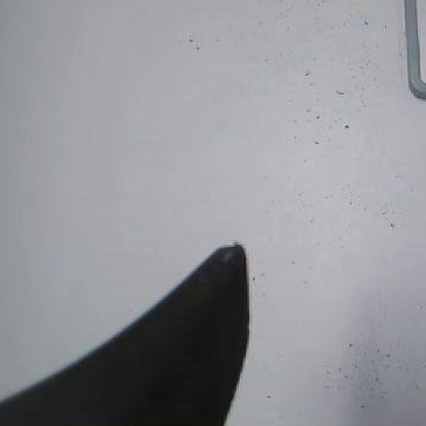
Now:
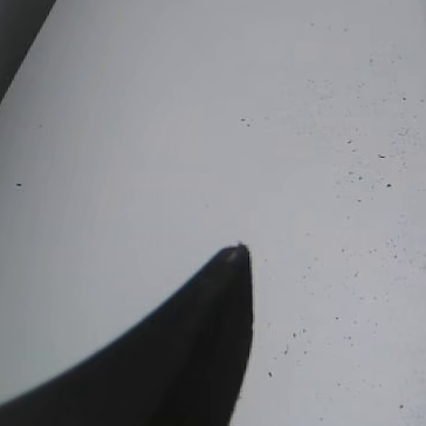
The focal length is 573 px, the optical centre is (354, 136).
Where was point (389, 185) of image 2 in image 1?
[346, 126]
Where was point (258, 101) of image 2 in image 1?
[207, 17]
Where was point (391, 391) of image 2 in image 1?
[342, 332]
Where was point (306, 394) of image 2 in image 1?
[265, 334]
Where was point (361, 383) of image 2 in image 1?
[315, 324]
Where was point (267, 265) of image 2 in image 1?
[225, 208]
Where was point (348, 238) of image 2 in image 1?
[305, 182]
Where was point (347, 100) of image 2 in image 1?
[305, 21]
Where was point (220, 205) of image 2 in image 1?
[174, 141]
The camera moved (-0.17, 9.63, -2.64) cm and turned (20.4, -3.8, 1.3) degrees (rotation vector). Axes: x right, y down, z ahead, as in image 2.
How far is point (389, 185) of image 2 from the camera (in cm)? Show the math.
Same point in image 1: (346, 126)
Lens distortion: small
Corrected for the turn = (346, 126) rotated by (-20.4, 3.8, -1.3) degrees = (387, 338)
Parallax in y = 338 - 185 = 153 px
Pixels from centre = 338 - 136 = 202 px
Depth = (focal length · move down - pixels from centre · move ahead) / parallax = (573 · 9.63 - 202 · (-2.64)) / 153 = (5517.99 - (-533.28)) / 153 = 6051.27 / 153 = 39.6 cm
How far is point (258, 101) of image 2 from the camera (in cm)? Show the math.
Same point in image 1: (207, 17)
Lens distortion: small
Corrected for the turn = (207, 17) rotated by (-20.4, 3.8, -1.3) degrees = (248, 227)
Parallax in y = 227 - 101 = 126 px
Pixels from centre = 227 - 136 = 91 px
Depth = (focal length · move down - pixels from centre · move ahead) / parallax = (573 · 9.63 - 91 · (-2.64)) / 126 = (5517.99 - (-240.24)) / 126 = 5758.23 / 126 = 45.7 cm
